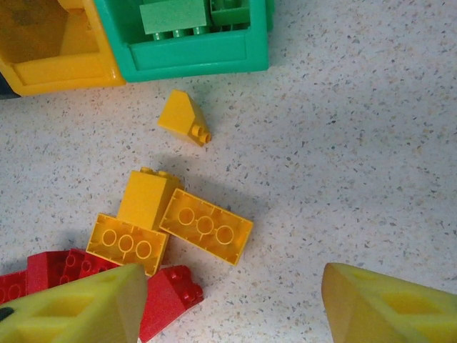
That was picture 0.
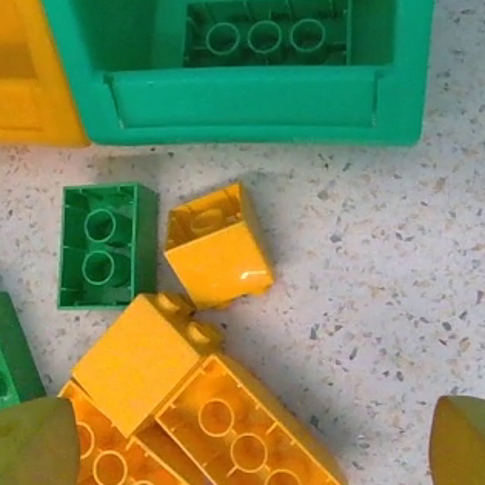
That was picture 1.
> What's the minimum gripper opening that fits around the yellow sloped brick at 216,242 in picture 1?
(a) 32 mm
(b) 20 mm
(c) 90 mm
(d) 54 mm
a
